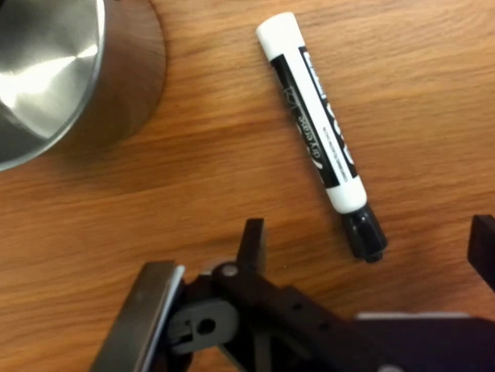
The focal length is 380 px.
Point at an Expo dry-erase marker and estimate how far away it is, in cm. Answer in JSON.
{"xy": [326, 139], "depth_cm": 17.2}
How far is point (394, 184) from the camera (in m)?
0.194
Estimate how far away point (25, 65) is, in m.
0.185
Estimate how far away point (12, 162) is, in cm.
12.4
